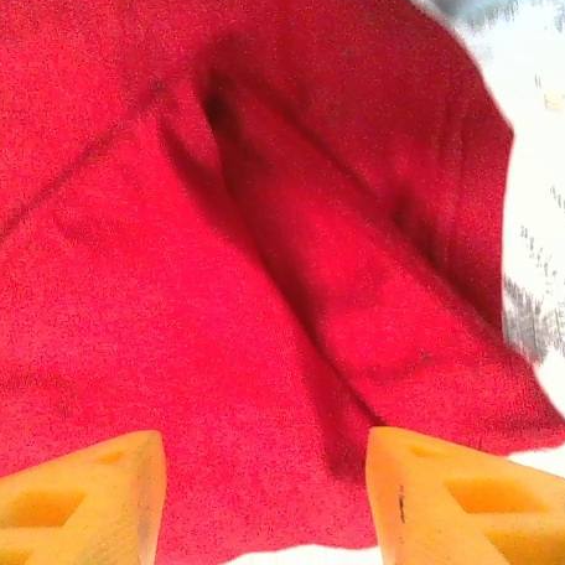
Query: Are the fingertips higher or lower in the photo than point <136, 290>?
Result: Lower
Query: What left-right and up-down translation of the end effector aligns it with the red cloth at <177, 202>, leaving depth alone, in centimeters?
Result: 3.2 centimeters left / 1.5 centimeters up
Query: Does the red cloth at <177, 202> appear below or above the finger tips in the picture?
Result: Above
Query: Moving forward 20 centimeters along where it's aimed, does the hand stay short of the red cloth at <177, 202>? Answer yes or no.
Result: No
